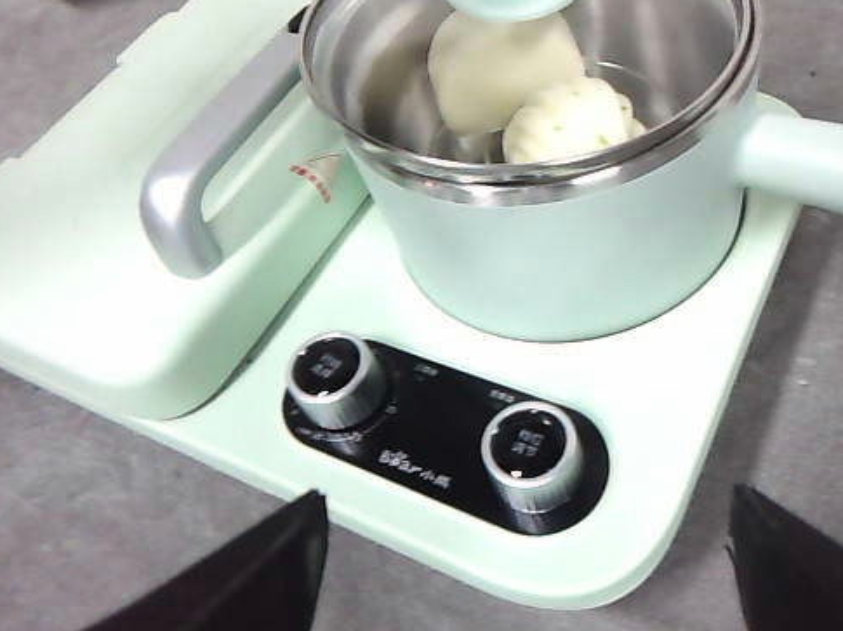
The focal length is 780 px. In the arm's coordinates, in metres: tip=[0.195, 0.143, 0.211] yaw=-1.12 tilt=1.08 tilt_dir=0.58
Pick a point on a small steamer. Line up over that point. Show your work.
Small steamer: at (555, 251)
Going straight down, the gripper lands: below the image
Error right in the image ≈ -0.009 m
Error up in the image ≈ 0.133 m
Image right, in the arm's axes = (cos(yaw), sin(yaw)) = (cos(-1.12), sin(-1.12)) = (0.436, -0.900)
Image up, in the arm's axes = (-sin(yaw), cos(yaw)) = (0.900, 0.436)
Move = error right × image right + error up × image up = -0.009 × (0.436, -0.900) + 0.133 × (0.900, 0.436) = (0.116, 0.066) m
Target = tip + move = (0.195, 0.143) + (0.116, 0.066) = (0.311, 0.209) m
Length of the move = √(0.116² + 0.066²) = 0.133 m
Lined up to begin with (within 0.02 m)? 0.133 ≥ 0.02, so no
